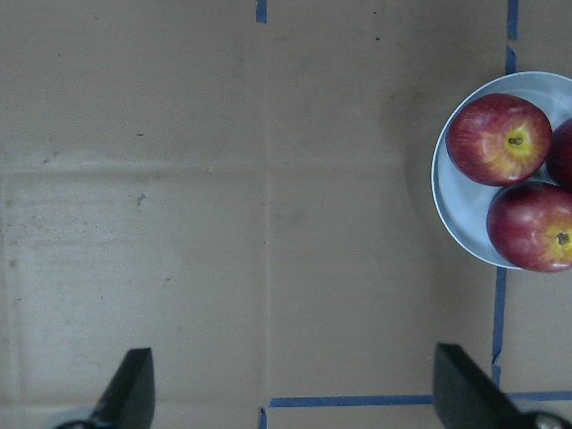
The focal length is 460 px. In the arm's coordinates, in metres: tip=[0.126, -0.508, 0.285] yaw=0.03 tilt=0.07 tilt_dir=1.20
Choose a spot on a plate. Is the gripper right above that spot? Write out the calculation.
Plate: at (463, 200)
Where the gripper would land: (263, 242)
Gap right in the picture ≈ 0.189 m
Gap up in the picture ≈ 0.036 m
Picture right, in the arm's axes = (cos(yaw), sin(yaw)) = (cos(0.03), sin(0.03)) = (1.000, 0.030)
Picture up, in the arm's axes = (-sin(yaw), cos(yaw)) = (-0.030, 1.000)
Move = gap right × picture right + gap up × picture up = 0.189 × (1.000, 0.030) + 0.036 × (-0.030, 1.000) = (0.188, 0.042) m
New position = tip + move = (0.126, -0.508) + (0.188, 0.042) = (0.314, -0.466) m
Length of the move = √(0.188² + 0.042²) = 0.193 m
Lined up (within 0.02 m)? 0.193 ≥ 0.02, so no
